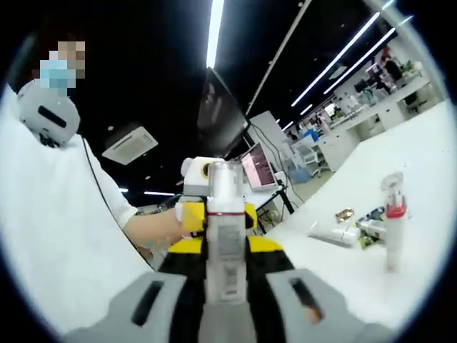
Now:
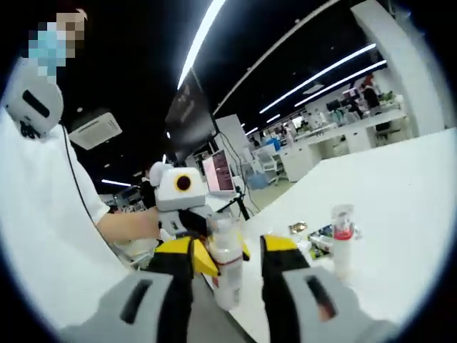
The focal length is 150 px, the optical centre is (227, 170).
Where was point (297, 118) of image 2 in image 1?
[329, 106]
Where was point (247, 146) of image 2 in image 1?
[285, 141]
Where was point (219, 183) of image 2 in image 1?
[260, 178]
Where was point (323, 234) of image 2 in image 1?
[371, 218]
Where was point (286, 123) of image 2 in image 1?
[320, 113]
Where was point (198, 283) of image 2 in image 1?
hidden
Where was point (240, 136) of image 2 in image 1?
[277, 132]
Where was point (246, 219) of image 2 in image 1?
[291, 212]
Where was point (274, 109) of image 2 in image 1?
[305, 100]
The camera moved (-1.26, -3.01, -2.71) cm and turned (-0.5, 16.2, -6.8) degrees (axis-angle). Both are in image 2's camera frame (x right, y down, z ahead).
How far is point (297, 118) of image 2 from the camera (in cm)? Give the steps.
Match in image 1: (329, 106)
Lens distortion: too large to triangulate
Depth ≈ 500.1 cm
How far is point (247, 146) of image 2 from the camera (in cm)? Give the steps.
Match in image 1: (285, 141)
Lens distortion: too large to triangulate
Depth ≈ 434.6 cm
